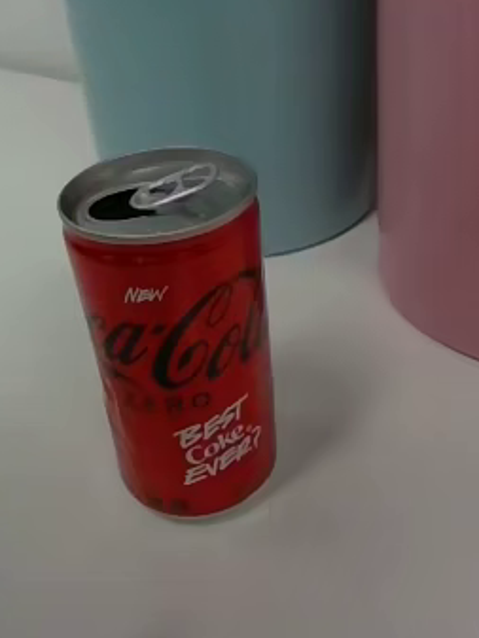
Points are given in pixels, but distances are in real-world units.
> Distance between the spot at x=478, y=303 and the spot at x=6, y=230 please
25.0 centimeters
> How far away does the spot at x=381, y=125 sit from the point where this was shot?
28.7 centimeters
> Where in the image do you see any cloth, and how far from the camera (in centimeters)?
I can't see the cloth here.
